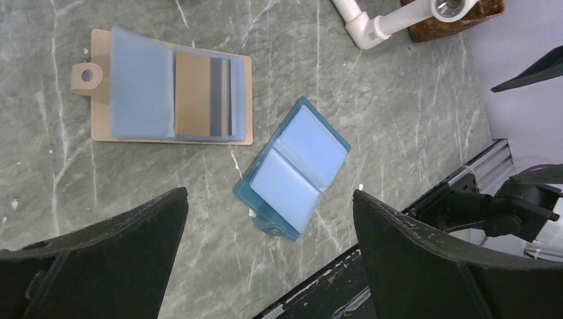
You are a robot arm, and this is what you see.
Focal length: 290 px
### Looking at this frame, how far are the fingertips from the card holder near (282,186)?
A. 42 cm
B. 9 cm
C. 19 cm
C. 19 cm

